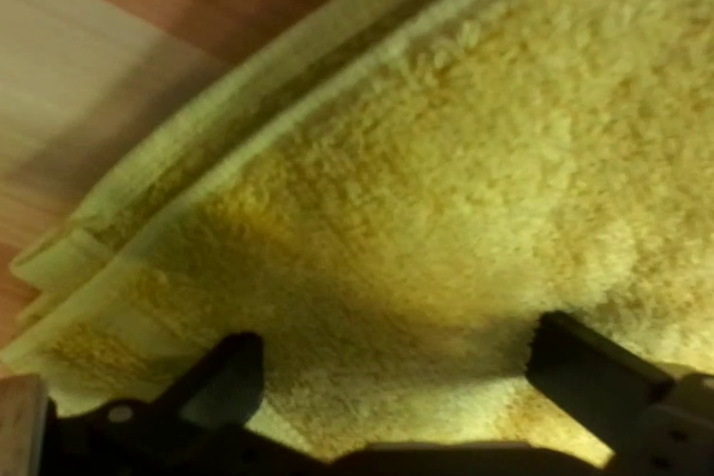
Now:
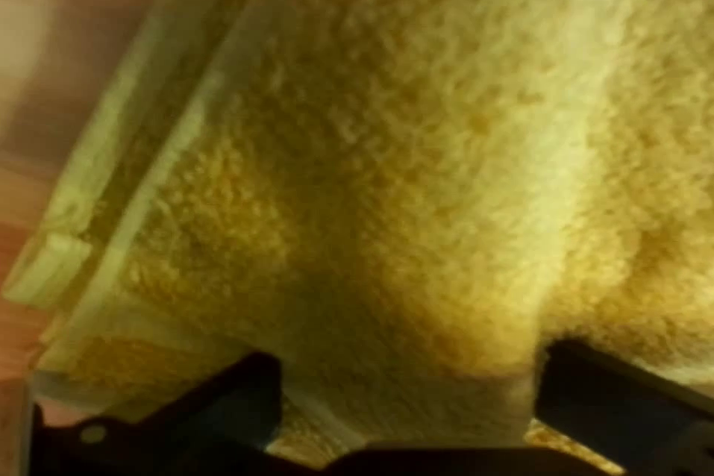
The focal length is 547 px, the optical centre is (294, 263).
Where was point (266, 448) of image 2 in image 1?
on the gripper
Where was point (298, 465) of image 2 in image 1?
on the gripper
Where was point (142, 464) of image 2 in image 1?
on the gripper
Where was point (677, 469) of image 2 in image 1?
on the gripper
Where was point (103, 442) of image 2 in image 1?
on the gripper
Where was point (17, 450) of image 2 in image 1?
on the gripper
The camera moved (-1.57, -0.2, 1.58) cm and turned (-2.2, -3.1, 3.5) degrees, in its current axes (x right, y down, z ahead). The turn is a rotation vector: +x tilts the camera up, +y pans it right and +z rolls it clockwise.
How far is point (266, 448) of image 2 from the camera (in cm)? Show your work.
Same point in image 1: it moves with the camera, so can't triangulate
Depth by eye ~ 8.6 cm
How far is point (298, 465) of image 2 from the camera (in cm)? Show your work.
Same point in image 1: it moves with the camera, so can't triangulate
Depth by eye ~ 8.2 cm
